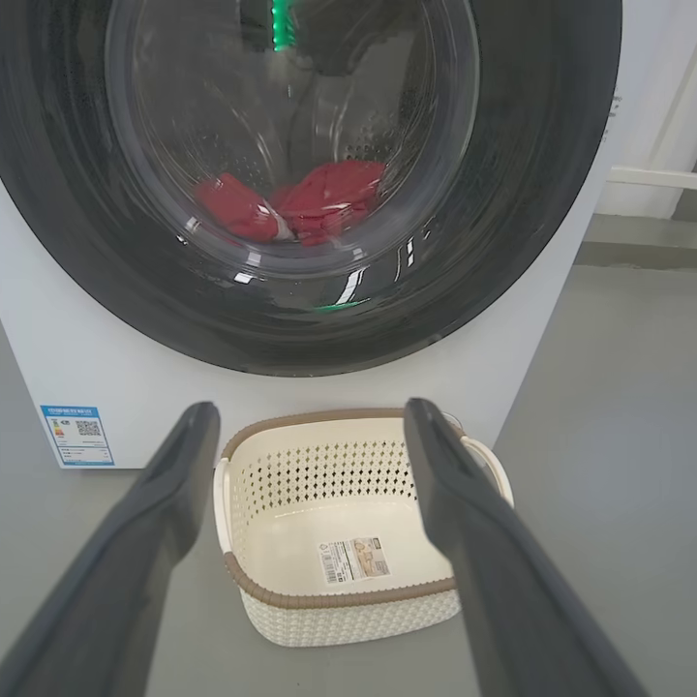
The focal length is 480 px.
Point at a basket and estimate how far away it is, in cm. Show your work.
Location: (338, 569)
Opposite edges: (302, 415), (355, 641)
Size in pixels = sqrt((355 - 302)^2 + (641 - 415)^2) = 232 px
True size: about 23.7 cm
Depth = focal length * true size / size in pixels = 480 * 23.7 / 232 = 49.0 cm
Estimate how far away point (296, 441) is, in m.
0.581
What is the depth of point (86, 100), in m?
0.374
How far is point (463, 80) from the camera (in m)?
0.379
